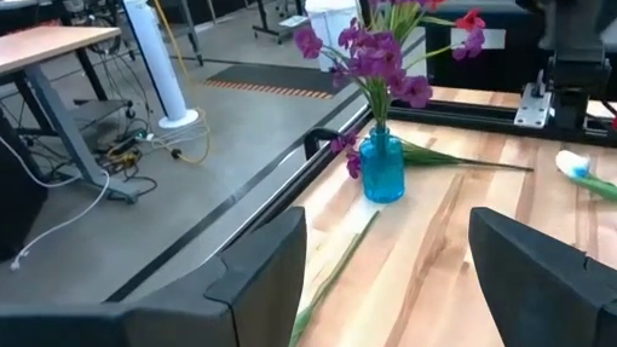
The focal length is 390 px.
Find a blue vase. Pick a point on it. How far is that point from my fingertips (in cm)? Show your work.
Where the fingertips would meet: at (390, 223), depth ≈ 11.0 cm
Blue vase: at (381, 145), depth ≈ 55.6 cm
Ahead = object depth - fingertip depth = 55.6 - 11.0 = 44.6 cm
Right of the fingertips ≈ 2.9 cm
Down from the fingertips ≈ -3.2 cm
Total distance = sqrt(ahead^2 + right^2 + down^2) = sqrt(44.6^2 + 2.9^2 + (-3.2)^2) = 44.8 cm
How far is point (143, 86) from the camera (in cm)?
348.8
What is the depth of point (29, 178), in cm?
221.5
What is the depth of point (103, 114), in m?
3.009
